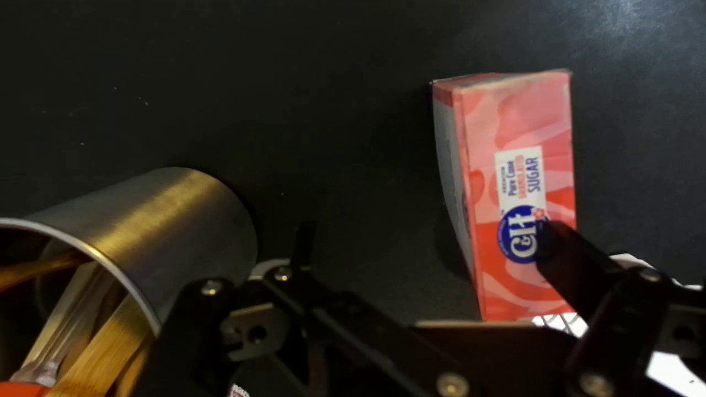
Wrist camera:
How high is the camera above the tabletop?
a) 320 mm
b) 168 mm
a) 320 mm
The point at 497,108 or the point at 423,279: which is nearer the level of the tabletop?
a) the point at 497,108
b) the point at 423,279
b) the point at 423,279
